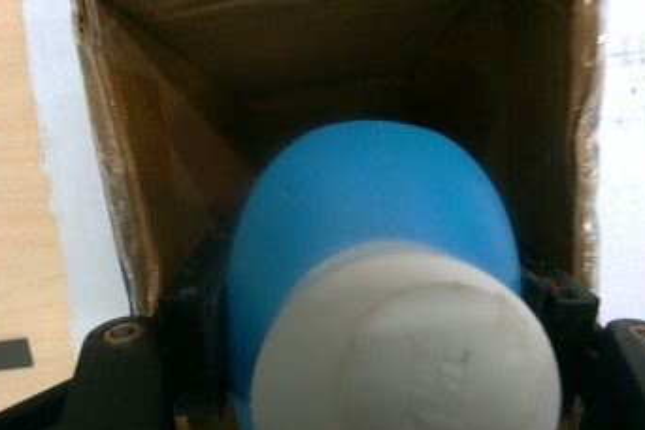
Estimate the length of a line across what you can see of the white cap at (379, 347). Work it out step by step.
Physical span ≈ 4.1 cm
Opposite edges: (263, 347), (549, 347)
Apparent span = 549 - 263 = 286 px
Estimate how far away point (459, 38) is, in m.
0.12
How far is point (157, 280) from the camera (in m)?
0.07
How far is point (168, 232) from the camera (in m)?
0.08
